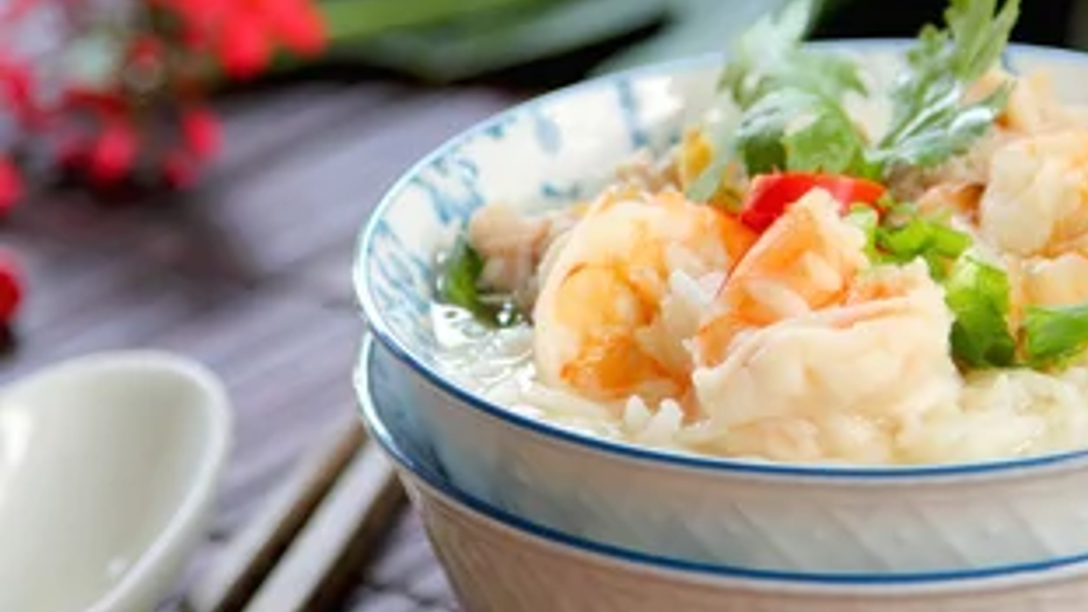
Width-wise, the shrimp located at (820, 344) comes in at 1.0 in.
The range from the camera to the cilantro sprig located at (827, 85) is 20.1 in.
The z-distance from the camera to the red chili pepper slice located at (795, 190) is 19.2 in.
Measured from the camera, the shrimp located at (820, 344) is 17.7 in away.
